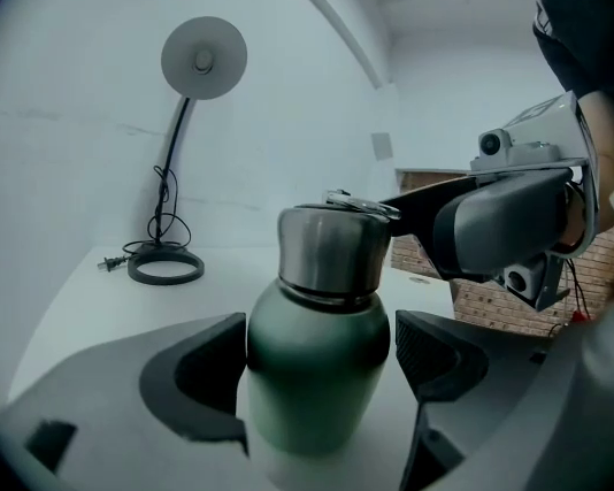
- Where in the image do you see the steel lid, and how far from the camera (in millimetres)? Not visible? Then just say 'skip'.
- (330, 244), 77mm
